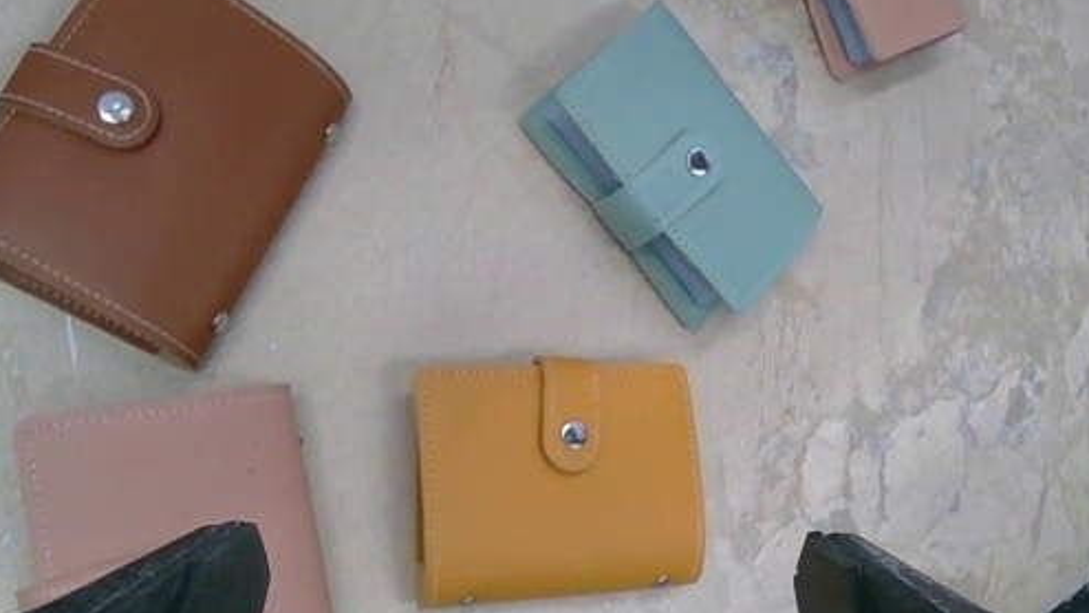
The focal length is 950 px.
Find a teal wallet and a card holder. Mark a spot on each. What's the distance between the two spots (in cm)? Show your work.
Teal wallet: at (644, 133), depth ~ 34.0 cm
Card holder: at (561, 459), depth ~ 32.0 cm
Gap in the image plane ~ 11.9 cm
Depth gap = 34.0 - 32.0 = 2.0 cm
Distance = sqrt(gap in the image plane**2 + depth gap**2) = sqrt(11.9**2 + 2.0**2) = 12.1 cm
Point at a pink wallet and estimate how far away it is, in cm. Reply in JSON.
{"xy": [153, 470], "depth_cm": 26.4}
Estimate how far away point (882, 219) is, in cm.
42.6
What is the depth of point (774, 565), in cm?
38.2
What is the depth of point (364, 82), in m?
0.327
